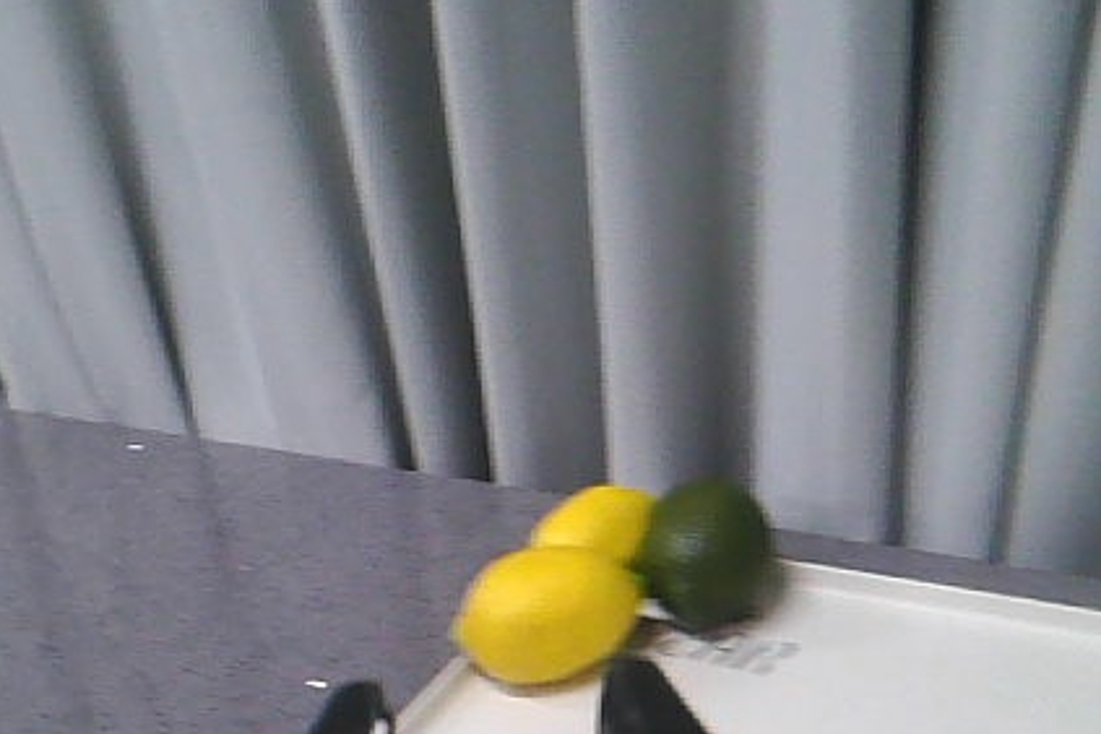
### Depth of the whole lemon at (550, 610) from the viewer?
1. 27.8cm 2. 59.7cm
2. 59.7cm

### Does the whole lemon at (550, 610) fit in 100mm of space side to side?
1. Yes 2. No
1. Yes

